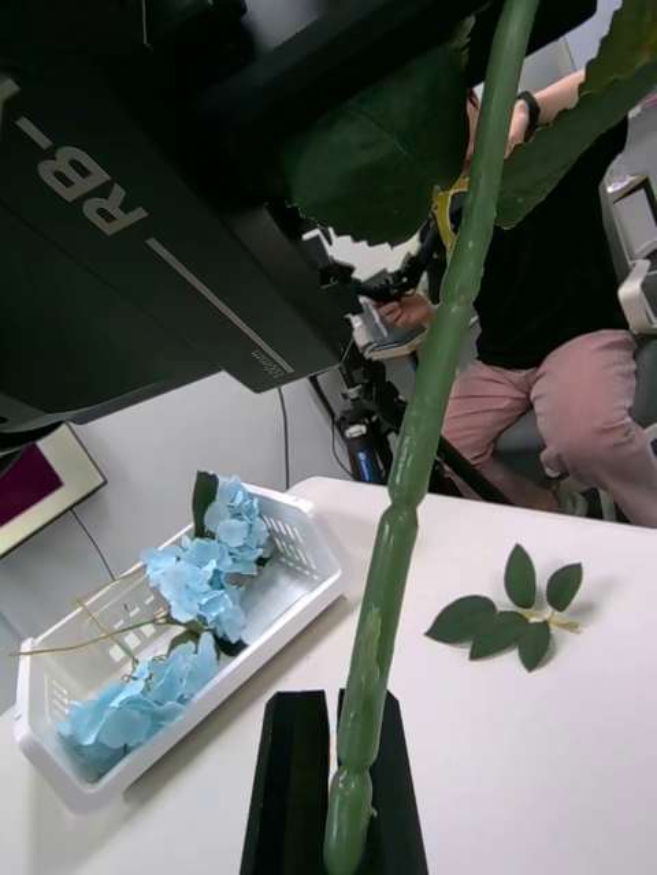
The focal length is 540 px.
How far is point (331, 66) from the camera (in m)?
0.079
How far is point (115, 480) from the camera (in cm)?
217.2
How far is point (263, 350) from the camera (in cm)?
11.3
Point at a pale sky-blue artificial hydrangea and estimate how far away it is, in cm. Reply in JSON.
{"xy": [117, 721], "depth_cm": 51.5}
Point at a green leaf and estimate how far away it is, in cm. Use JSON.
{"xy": [520, 576], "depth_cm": 48.2}
